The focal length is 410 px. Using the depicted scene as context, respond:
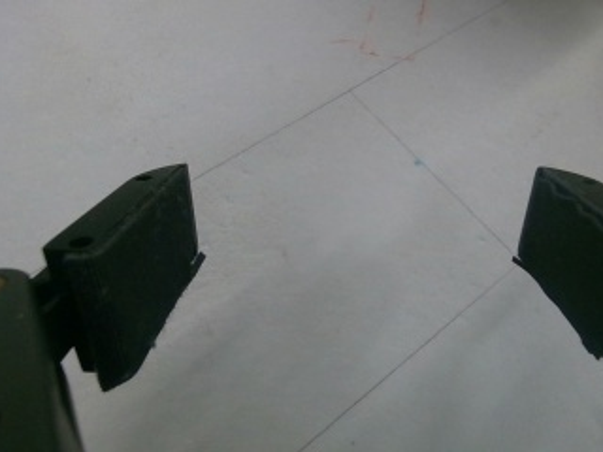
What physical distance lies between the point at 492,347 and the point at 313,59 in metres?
0.131

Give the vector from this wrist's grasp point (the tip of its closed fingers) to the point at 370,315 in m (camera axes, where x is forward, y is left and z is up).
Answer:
(0.018, -0.009, -0.032)

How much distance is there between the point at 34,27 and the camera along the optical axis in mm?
187

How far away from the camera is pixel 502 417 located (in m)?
0.110

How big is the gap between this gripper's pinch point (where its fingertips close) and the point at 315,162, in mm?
48

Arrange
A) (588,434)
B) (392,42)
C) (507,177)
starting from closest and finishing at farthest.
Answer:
(588,434) < (507,177) < (392,42)

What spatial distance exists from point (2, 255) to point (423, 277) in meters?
0.136

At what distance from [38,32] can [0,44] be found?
0.050 feet

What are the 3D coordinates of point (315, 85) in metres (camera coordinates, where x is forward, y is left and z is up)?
(0.167, -0.006, 0.057)

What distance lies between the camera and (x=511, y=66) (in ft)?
0.551

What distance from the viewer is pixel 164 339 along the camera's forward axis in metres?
0.125

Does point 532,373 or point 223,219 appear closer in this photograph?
point 532,373

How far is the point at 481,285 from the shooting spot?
0.127 meters

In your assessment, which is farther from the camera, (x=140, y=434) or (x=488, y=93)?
(x=488, y=93)

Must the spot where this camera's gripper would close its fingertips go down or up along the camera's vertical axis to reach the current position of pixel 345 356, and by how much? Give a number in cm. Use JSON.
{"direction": "down", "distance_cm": 4.3}

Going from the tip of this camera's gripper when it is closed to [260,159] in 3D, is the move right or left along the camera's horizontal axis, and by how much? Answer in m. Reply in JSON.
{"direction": "left", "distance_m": 0.027}

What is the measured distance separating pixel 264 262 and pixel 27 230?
8.0 cm

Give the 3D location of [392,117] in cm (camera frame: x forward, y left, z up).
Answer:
(15.8, -3.6, 4.3)

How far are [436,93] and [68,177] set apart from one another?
0.143 m

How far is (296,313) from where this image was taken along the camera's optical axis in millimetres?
126

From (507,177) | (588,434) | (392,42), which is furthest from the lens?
(392,42)

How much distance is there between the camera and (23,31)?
186 millimetres

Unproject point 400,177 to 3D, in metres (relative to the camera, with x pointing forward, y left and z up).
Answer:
(0.146, -0.036, 0.017)

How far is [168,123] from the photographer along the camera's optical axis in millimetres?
161

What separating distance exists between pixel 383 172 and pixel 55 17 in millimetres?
162

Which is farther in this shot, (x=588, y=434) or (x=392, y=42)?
(x=392, y=42)

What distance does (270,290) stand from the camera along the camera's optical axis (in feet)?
0.426
